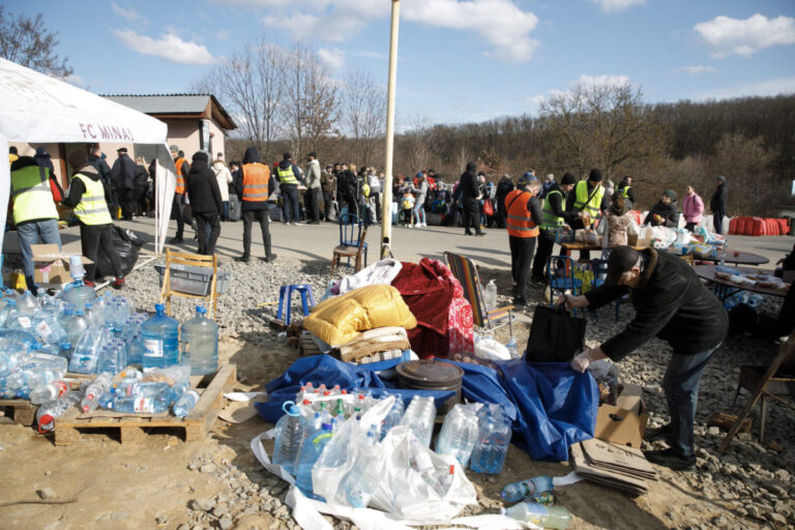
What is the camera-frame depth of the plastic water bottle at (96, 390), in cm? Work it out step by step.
Opposite edges: (109, 373), (81, 411)
Actual size across the line of sight ≈ 35.9 cm
Size in the image = √((109 - 81)² + (411 - 373)²) = 47 px
Focal length ≈ 480 px
Depth = focal length · actual size / size in the image = 480 · 35.9 / 47 = 366.6 cm
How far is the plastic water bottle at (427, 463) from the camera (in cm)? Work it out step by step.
Opposite edges: (411, 439), (443, 495)
Actual size across the line of sight ≈ 39.1 cm
Size in the image = √((443 - 411)² + (495 - 439)²) = 64 px
Depth = focal length · actual size / size in the image = 480 · 39.1 / 64 = 293.2 cm
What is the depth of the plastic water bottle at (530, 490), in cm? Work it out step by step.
Opposite edges: (500, 495), (553, 482)
Actual size across the line of sight ≈ 35.1 cm
Size in the image = √((553 - 500)² + (495 - 482)²) = 55 px
Depth = focal length · actual size / size in the image = 480 · 35.1 / 55 = 306.3 cm
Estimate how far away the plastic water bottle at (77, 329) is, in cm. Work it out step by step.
Opposite edges: (86, 315), (68, 339)
Actual size across the line of sight ≈ 27.4 cm
Size in the image = √((86 - 68)² + (339 - 315)²) = 30 px
Depth = focal length · actual size / size in the image = 480 · 27.4 / 30 = 438.4 cm
